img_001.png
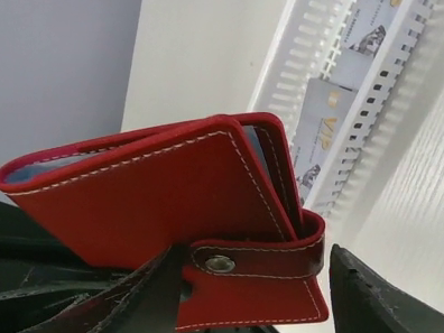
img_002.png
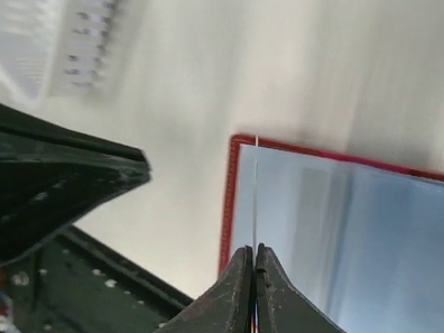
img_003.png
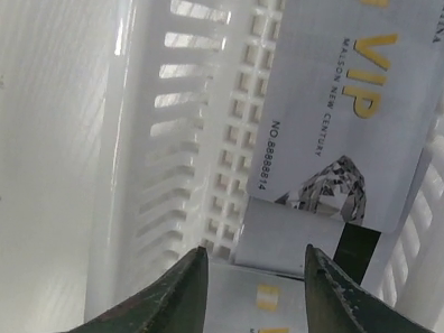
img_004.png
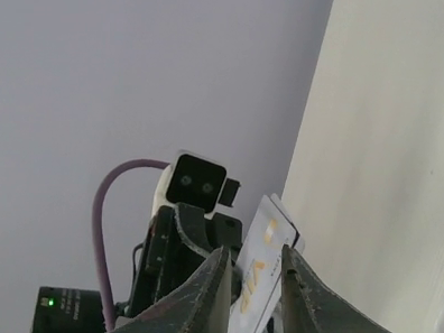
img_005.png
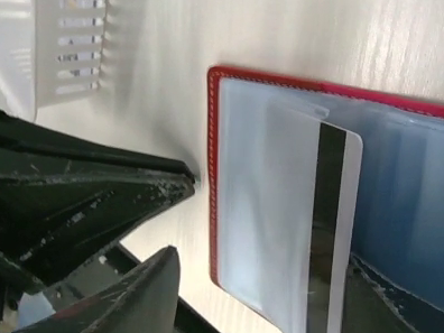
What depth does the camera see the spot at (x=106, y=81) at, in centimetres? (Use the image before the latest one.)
about 66.7 centimeters
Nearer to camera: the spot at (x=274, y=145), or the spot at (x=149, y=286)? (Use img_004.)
the spot at (x=149, y=286)
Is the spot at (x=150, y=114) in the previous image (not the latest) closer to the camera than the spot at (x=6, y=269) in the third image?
no
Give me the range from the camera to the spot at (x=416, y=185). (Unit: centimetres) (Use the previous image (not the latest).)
about 43.1 centimeters
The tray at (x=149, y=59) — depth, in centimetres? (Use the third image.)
about 16.9 centimeters
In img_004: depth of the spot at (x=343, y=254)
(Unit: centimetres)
about 52.2 centimeters
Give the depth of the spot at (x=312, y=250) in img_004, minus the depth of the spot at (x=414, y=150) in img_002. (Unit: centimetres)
40.8 centimeters
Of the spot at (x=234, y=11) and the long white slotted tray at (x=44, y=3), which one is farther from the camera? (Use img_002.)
the long white slotted tray at (x=44, y=3)
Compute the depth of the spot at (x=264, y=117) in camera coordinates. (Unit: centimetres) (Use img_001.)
about 11.6 centimeters
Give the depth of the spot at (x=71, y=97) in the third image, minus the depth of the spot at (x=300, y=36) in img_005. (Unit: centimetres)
3.6 centimeters
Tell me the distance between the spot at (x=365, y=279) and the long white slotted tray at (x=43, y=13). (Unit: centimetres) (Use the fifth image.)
about 19.7 centimeters
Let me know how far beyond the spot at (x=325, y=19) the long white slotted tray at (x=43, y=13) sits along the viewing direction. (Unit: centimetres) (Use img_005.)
about 8.3 centimeters
